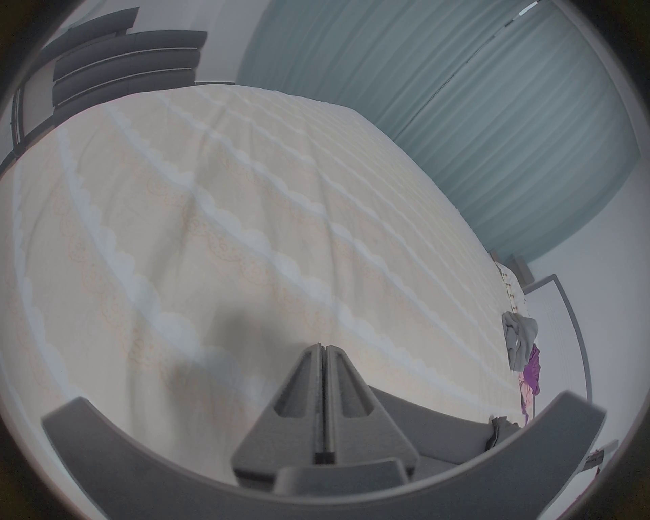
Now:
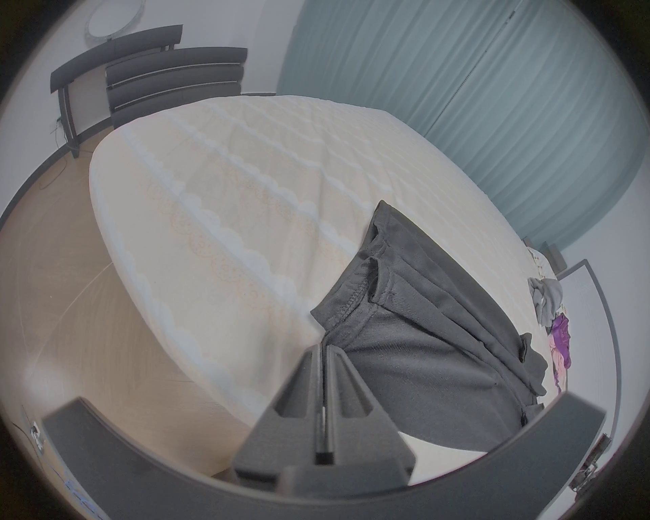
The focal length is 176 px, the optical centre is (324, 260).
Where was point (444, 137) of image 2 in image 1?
[417, 141]
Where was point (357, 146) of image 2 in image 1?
[282, 172]
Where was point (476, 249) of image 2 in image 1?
[461, 330]
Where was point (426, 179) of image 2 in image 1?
[400, 217]
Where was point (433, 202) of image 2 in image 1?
[410, 271]
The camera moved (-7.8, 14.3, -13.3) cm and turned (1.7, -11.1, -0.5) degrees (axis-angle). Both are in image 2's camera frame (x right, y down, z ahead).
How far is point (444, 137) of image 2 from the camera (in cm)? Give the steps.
Match in image 1: (417, 141)
Lens distortion: too large to triangulate
Depth ≈ 104.0 cm
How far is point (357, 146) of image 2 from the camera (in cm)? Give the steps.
Match in image 1: (282, 172)
Lens distortion: too large to triangulate
Depth ≈ 32.2 cm
